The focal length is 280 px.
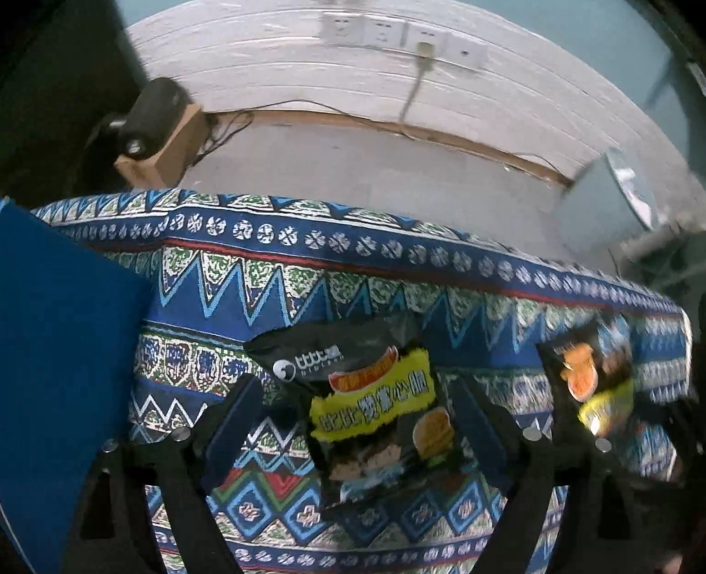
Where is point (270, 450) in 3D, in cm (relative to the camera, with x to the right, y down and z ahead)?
(-4.6, 9.0, 13.0)

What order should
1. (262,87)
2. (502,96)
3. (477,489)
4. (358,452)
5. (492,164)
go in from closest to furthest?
(358,452), (477,489), (502,96), (262,87), (492,164)

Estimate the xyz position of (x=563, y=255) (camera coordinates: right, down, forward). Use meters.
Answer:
(0.588, -0.097, 0.616)

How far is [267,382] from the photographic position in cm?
13.9

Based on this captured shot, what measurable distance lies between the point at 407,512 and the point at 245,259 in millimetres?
185

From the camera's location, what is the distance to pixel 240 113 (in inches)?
25.15

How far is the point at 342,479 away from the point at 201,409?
0.084 meters

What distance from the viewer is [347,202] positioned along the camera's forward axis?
60.6 cm

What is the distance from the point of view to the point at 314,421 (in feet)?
0.361

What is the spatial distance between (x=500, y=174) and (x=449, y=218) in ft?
0.822

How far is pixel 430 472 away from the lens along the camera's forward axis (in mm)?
134

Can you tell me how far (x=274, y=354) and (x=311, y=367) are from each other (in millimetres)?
17

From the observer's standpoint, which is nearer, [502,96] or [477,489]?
[477,489]

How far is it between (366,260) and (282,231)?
48 mm

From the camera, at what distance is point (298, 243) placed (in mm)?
149

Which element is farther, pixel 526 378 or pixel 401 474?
pixel 526 378

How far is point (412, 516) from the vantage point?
131 millimetres

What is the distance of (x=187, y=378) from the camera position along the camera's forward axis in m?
0.127

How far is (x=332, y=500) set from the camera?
4.49 inches

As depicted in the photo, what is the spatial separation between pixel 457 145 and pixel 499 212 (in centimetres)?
22.1

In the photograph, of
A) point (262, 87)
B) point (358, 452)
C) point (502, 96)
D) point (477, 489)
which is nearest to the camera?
point (358, 452)

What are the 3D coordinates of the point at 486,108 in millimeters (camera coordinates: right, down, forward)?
(326, -443, 527)

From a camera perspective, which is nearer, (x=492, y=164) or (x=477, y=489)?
(x=477, y=489)
